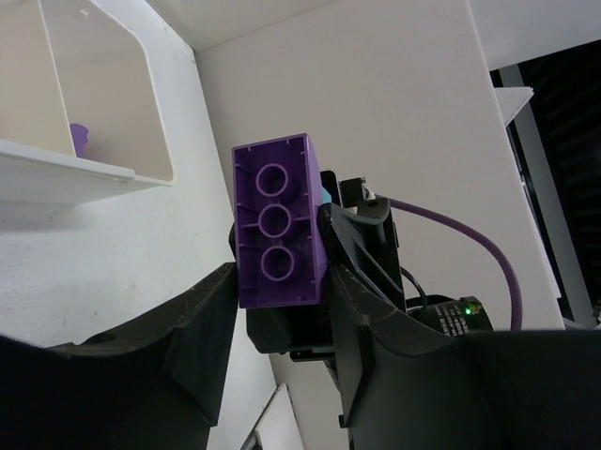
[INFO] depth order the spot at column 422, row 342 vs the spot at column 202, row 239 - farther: spot at column 202, row 239
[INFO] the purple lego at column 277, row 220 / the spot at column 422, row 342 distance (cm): 8.6
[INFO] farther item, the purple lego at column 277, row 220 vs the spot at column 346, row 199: spot at column 346, row 199
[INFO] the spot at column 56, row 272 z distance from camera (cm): 29.1
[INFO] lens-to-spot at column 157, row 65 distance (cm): 56.2
